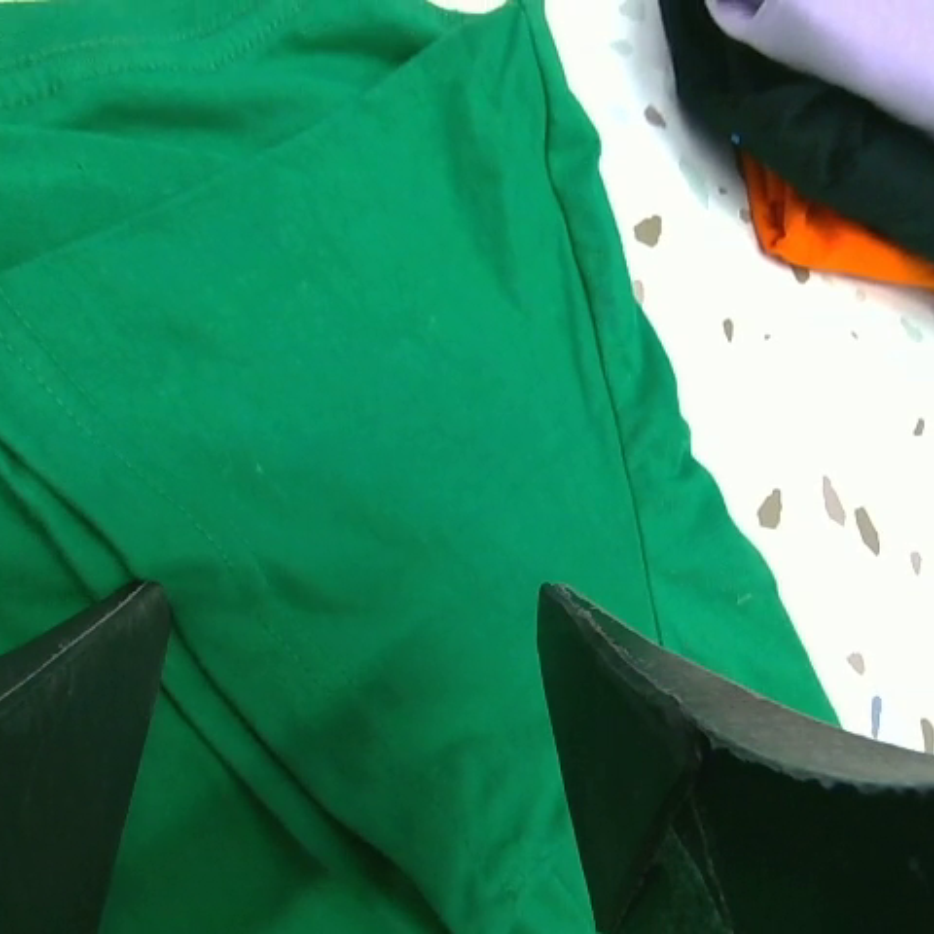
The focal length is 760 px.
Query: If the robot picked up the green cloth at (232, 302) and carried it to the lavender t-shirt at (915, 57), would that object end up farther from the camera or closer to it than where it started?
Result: farther
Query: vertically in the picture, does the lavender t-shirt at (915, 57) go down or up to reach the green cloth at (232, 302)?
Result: down
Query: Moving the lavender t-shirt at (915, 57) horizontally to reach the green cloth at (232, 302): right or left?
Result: left
